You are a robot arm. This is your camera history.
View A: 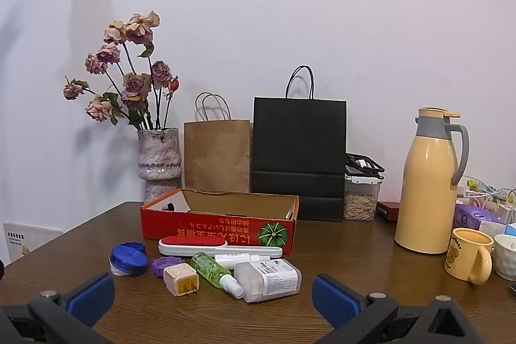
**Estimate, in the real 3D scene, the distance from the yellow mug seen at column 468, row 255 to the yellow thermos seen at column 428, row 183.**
0.181 m

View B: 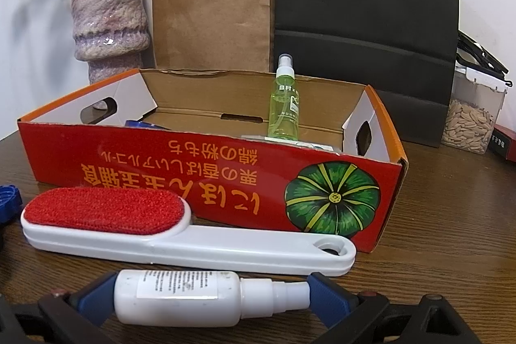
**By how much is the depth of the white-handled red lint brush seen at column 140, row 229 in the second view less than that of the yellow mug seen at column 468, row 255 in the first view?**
0.224 m

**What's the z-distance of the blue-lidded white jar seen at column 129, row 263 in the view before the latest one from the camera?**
0.478 m

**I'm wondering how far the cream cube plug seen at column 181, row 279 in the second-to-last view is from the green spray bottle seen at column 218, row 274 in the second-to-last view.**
0.060 m

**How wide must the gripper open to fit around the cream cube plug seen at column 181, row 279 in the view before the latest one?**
0.054 m

